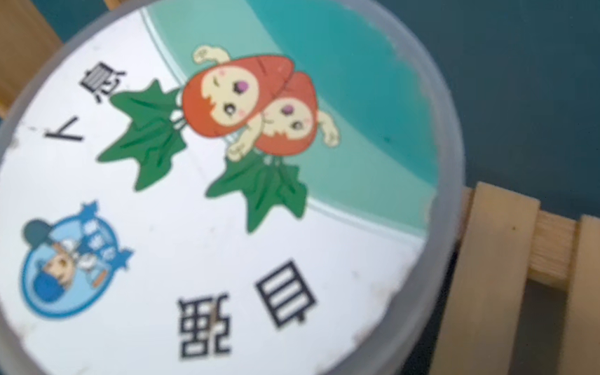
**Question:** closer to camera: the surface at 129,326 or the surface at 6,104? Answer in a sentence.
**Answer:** It looks like the surface at 129,326 is nearer.

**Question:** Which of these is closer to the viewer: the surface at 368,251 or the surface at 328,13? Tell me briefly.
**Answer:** Going with the surface at 368,251.

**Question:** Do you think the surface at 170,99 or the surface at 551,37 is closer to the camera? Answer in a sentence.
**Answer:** That would be the surface at 170,99.

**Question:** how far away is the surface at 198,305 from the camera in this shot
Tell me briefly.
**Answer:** Estimated at 0.065 m.

